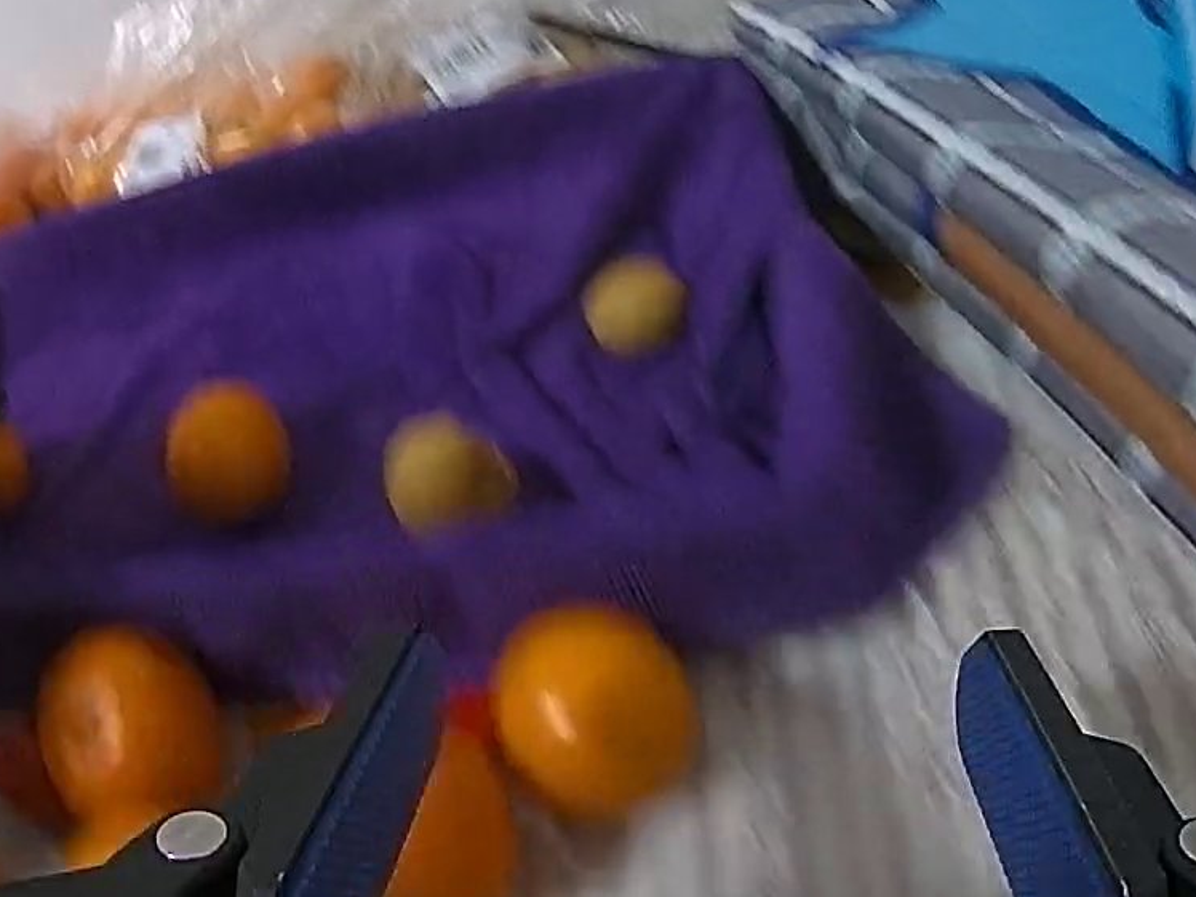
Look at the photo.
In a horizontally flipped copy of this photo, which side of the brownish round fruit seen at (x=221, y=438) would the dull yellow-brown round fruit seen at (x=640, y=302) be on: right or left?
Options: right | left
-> left
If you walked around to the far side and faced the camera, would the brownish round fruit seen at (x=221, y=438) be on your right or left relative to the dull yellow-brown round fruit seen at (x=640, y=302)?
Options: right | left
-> right
